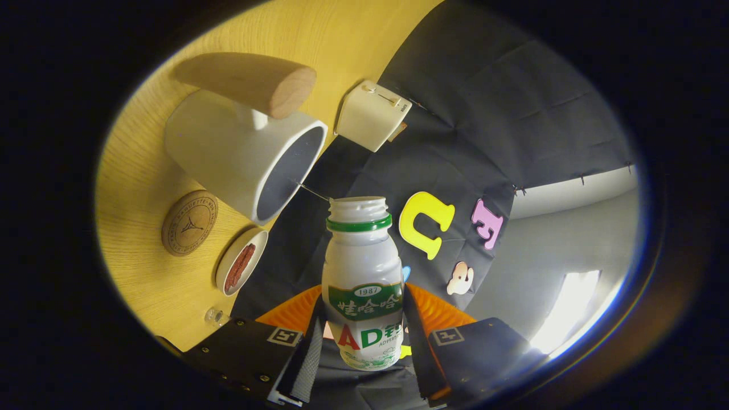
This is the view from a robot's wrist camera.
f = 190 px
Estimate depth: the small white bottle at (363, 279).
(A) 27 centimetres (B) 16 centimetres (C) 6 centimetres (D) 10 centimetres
(D) 10 centimetres
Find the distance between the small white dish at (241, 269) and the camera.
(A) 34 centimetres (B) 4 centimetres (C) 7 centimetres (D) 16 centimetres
(A) 34 centimetres
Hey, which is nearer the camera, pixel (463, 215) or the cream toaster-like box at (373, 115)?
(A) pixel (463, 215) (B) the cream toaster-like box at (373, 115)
(B) the cream toaster-like box at (373, 115)
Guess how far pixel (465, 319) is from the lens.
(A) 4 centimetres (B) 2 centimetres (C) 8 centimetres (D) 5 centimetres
(C) 8 centimetres
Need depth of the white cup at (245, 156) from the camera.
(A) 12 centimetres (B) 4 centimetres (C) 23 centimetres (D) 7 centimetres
(D) 7 centimetres
